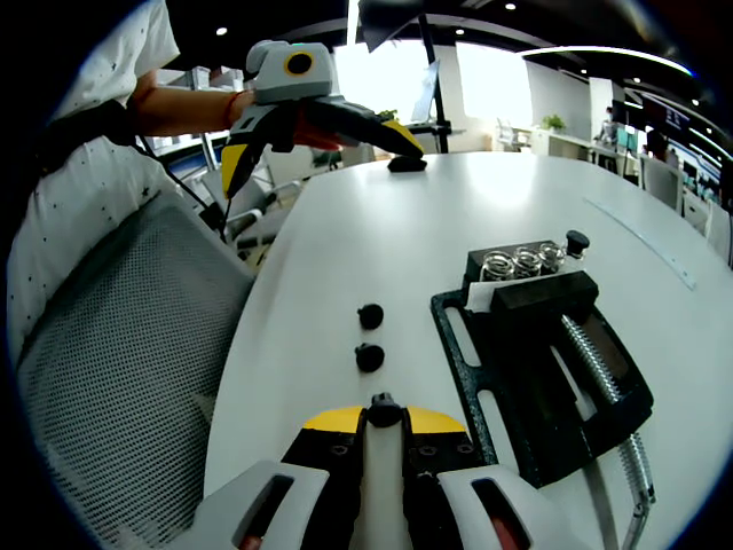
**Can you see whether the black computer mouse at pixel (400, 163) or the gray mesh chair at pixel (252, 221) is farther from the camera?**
gray mesh chair

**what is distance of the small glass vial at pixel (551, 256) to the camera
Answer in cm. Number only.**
13.0

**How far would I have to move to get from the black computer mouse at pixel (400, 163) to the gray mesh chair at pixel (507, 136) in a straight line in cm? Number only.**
408.4

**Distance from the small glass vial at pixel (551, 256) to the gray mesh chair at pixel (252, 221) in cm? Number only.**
160.5

